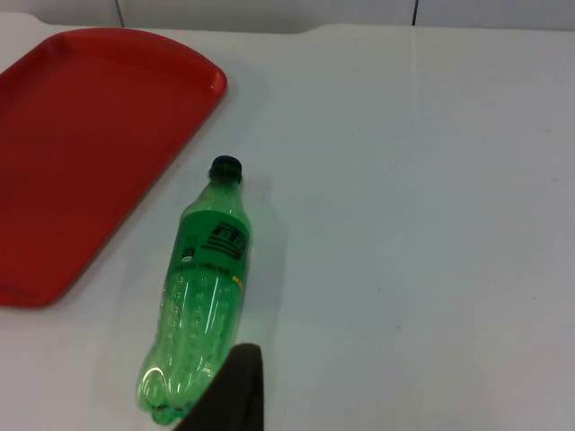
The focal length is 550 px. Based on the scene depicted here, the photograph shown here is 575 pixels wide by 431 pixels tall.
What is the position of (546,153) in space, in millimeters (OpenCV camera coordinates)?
(264, -79, 561)

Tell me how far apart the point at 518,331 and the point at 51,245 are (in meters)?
0.404

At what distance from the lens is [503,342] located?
1.402ft

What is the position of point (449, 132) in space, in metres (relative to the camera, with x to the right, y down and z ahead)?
(0.174, -0.105, 0.586)

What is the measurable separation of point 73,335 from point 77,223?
0.118 metres

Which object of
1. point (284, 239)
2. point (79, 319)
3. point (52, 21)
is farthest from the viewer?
point (52, 21)

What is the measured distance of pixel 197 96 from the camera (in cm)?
63.1

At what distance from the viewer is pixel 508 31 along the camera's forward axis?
27.87 inches

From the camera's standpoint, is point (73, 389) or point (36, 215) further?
point (36, 215)

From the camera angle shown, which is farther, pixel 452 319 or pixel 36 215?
pixel 36 215

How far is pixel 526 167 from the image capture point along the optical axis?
1.802 feet

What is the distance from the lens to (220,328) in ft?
1.283

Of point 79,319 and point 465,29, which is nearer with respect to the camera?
point 79,319

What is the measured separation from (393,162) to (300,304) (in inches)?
7.61

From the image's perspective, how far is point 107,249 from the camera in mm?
497

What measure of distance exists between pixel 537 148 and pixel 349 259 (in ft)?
0.802

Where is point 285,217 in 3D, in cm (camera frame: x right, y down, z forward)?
(-0.1, -1.3, 51.5)

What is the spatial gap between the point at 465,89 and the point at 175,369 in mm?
461

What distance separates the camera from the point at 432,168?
1.810 ft

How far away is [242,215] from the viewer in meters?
0.462

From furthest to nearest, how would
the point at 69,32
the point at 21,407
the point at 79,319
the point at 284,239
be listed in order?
the point at 69,32 > the point at 284,239 > the point at 79,319 > the point at 21,407

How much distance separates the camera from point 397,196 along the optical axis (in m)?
0.529

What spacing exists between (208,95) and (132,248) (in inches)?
8.70
